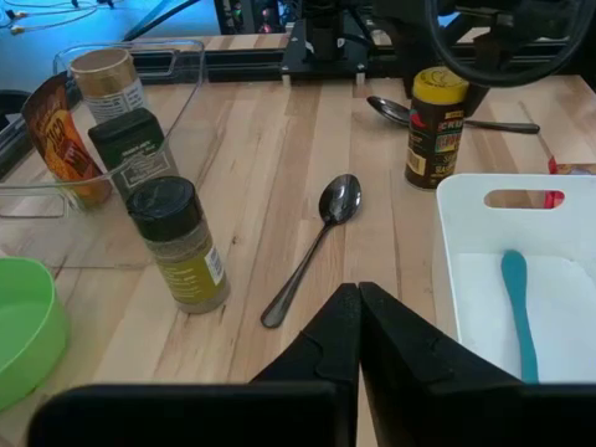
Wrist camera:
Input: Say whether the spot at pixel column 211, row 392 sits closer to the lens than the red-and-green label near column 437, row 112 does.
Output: yes
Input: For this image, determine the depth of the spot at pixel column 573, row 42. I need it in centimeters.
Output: Approximately 25.3 centimeters.
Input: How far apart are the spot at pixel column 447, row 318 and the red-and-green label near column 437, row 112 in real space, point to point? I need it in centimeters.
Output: Roughly 18.2 centimeters.
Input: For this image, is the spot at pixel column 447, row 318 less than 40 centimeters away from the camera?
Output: yes
